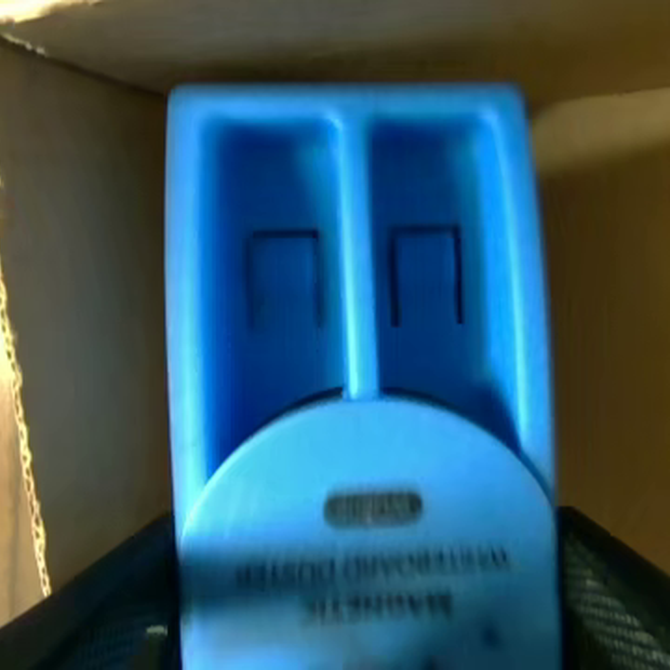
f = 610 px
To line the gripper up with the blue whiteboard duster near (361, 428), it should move 0.0 cm left and 2.6 cm up.
